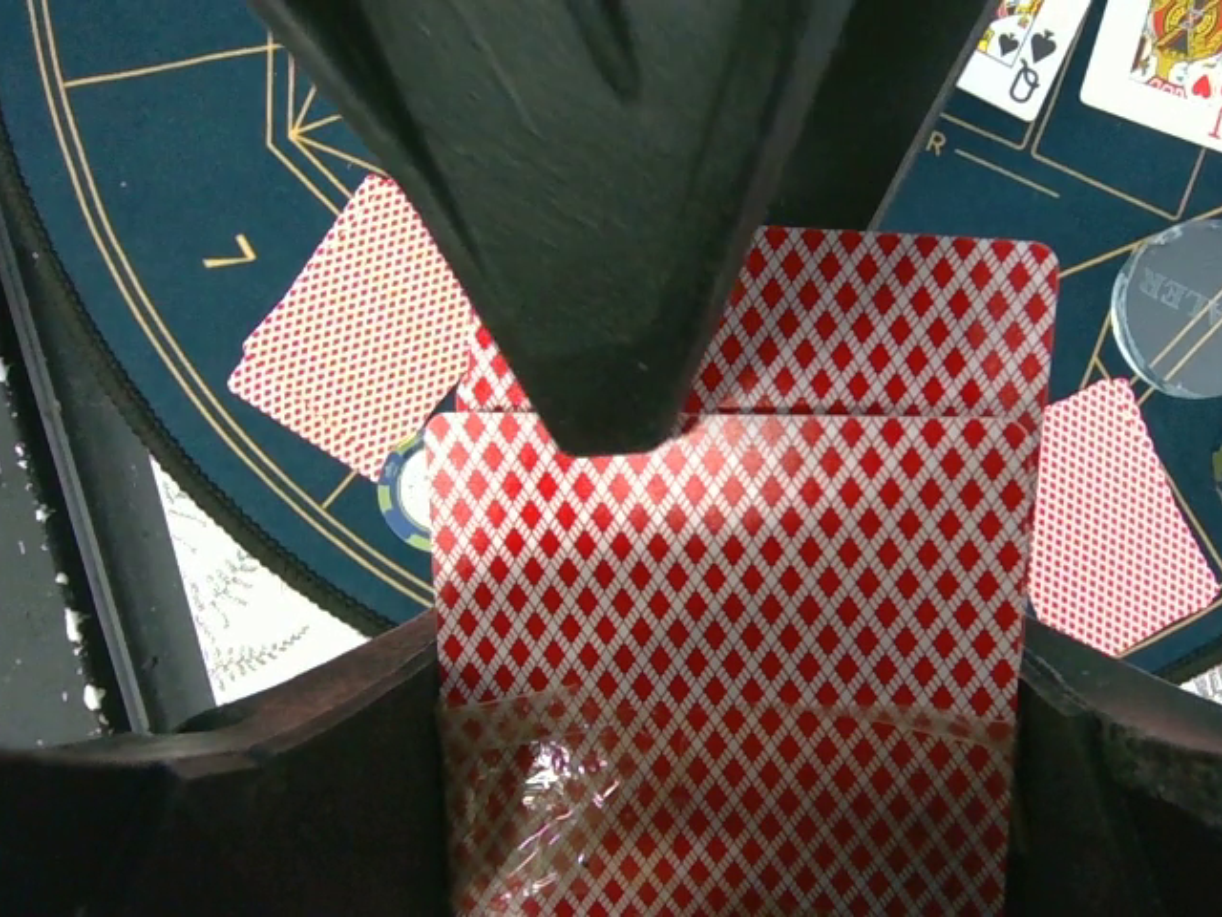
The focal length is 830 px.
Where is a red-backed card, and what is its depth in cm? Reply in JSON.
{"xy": [884, 323], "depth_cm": 8.8}
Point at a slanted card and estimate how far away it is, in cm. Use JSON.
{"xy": [1177, 58], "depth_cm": 30.1}
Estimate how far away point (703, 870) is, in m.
0.090
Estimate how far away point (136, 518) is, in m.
0.284
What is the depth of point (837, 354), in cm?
8.8
